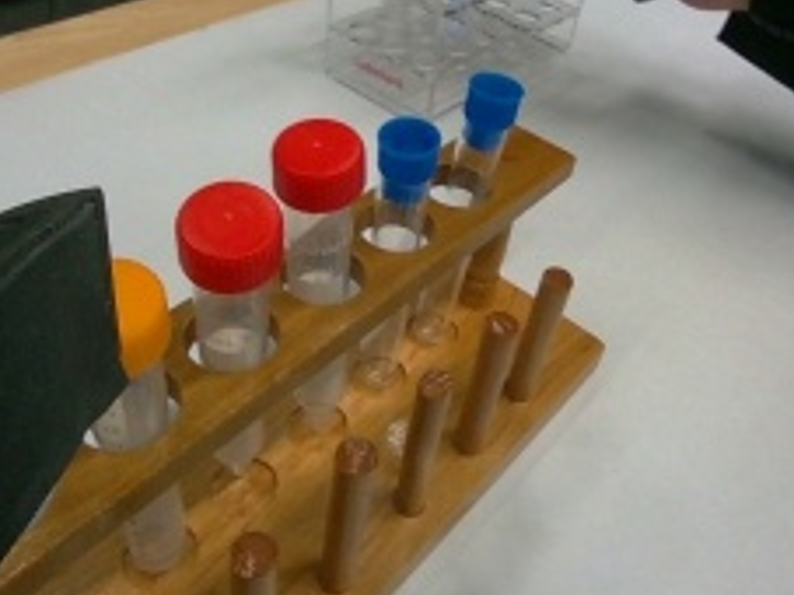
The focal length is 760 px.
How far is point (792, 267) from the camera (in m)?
0.361
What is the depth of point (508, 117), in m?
0.220
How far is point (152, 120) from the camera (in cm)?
40.3
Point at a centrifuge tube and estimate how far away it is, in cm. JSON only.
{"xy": [316, 148], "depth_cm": 16.8}
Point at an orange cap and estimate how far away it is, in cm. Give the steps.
Location: (141, 295)
Edge pixels: (137, 264), (149, 369)
Apparent size = sqrt((149 - 137)**2 + (369 - 264)**2) = 106 px
True size ~ 2.0 cm
Depth = focal length * true size / apparent size = 760 * 2.0 / 106 = 14.3 cm
